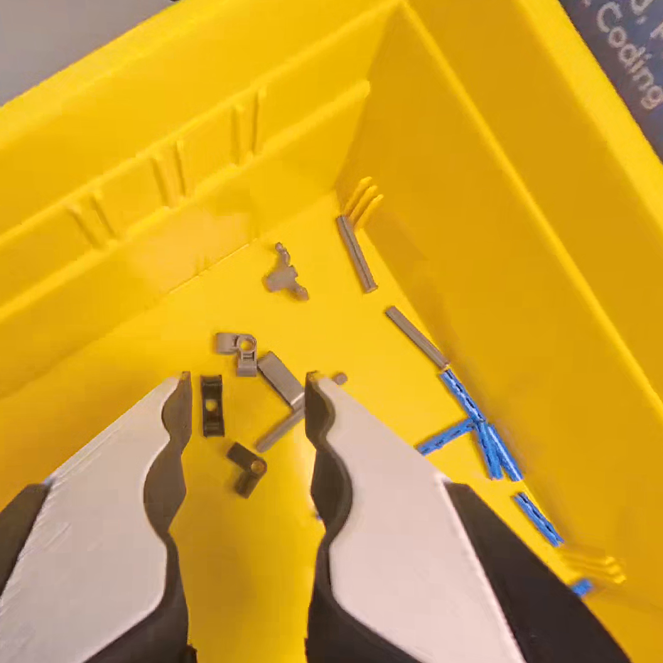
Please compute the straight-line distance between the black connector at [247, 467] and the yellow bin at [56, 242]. 0.098 meters
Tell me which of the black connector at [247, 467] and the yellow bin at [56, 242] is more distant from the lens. The black connector
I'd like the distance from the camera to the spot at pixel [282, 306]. 0.201 meters
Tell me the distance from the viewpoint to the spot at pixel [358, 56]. 0.156 meters
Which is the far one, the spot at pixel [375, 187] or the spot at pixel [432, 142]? The spot at pixel [375, 187]
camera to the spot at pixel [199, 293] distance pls 0.196 meters
